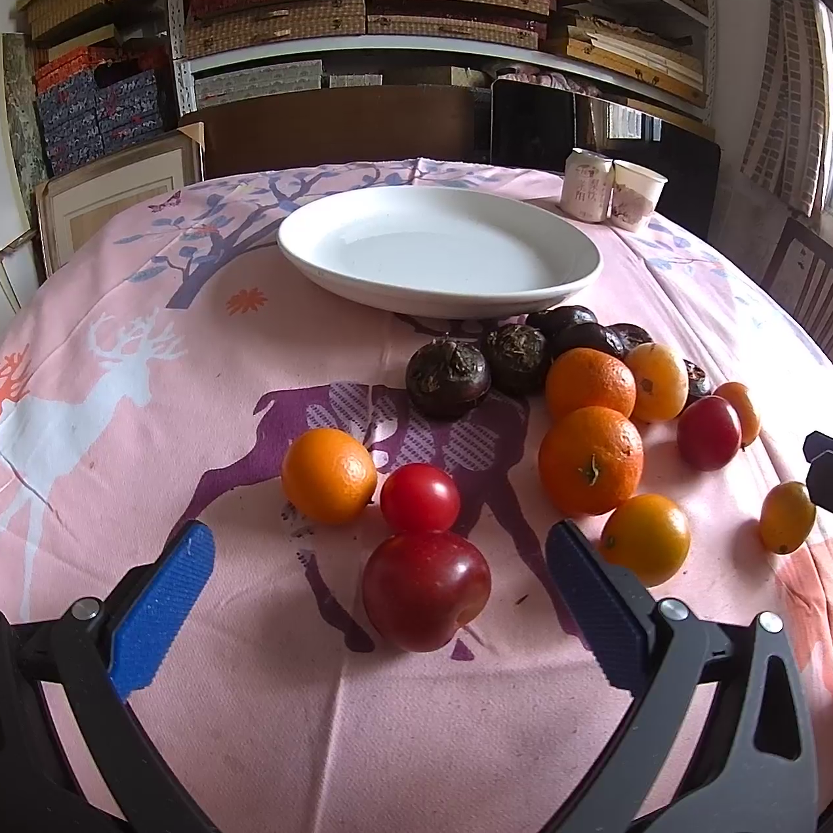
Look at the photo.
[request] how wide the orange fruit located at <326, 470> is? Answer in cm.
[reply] Roughly 4 centimeters.
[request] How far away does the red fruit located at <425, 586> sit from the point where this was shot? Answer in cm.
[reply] Roughly 11 centimeters.
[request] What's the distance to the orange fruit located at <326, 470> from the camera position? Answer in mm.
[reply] Roughly 140 millimeters.
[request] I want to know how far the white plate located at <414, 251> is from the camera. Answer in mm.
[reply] Roughly 314 millimeters.
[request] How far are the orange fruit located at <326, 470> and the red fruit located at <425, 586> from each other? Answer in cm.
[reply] Roughly 5 centimeters.
